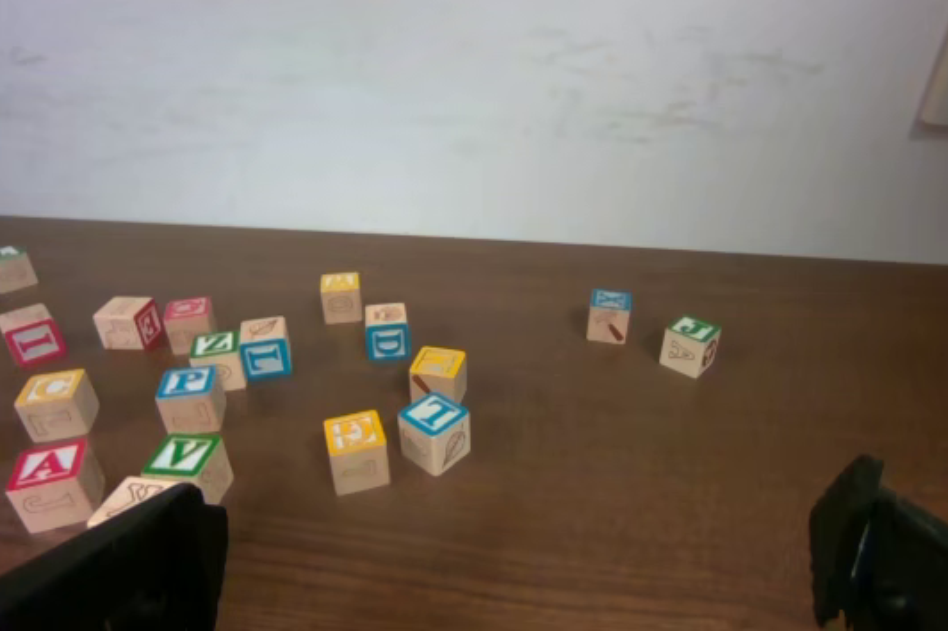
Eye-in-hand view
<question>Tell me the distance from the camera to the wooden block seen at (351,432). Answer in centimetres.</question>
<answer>~32.2 centimetres</answer>
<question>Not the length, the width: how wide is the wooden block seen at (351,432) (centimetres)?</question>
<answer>~3.0 centimetres</answer>
